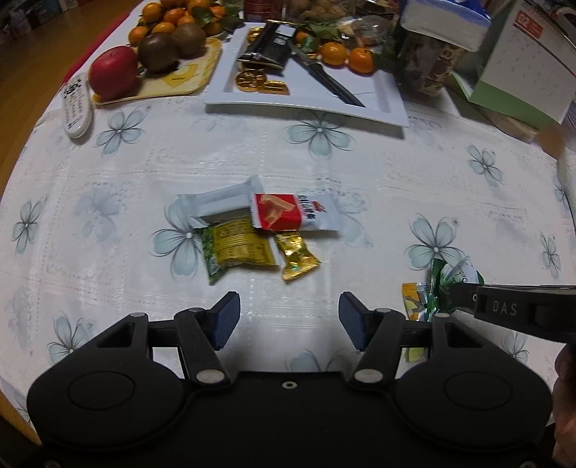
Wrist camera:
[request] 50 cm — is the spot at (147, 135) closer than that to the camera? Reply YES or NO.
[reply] YES.
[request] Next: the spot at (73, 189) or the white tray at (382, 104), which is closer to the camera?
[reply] The spot at (73, 189) is nearer.
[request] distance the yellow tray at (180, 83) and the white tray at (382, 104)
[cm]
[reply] Roughly 27.2 cm.
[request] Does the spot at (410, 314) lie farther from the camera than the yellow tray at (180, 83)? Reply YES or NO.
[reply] NO.
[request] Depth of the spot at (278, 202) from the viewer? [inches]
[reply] Approximately 9.1 in.
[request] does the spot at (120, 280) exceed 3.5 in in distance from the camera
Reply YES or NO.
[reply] YES.
